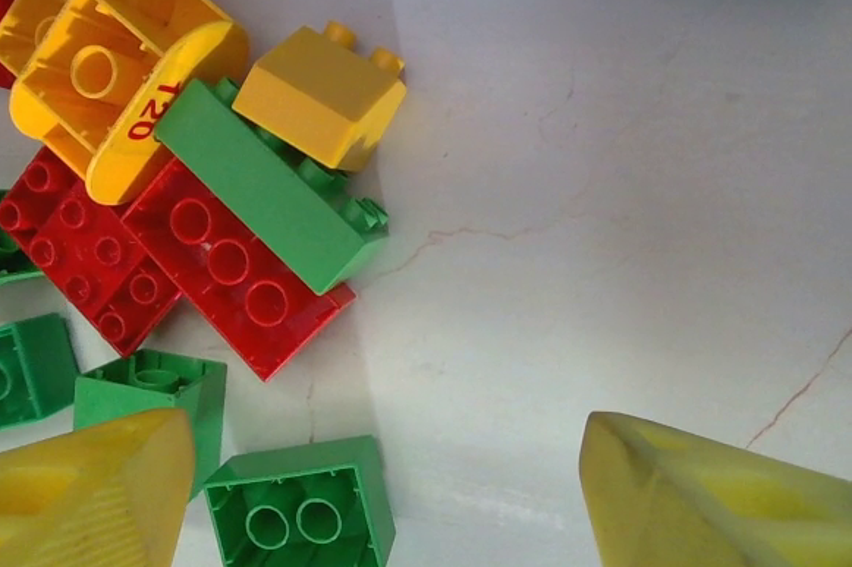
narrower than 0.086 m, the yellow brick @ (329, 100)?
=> yes
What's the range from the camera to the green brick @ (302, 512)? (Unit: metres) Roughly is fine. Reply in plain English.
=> Seen from the camera, the green brick @ (302, 512) lies at a depth of 0.16 m.
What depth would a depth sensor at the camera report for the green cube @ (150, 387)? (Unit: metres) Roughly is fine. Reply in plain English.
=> The green cube @ (150, 387) has a depth from the camera of 0.16 m.
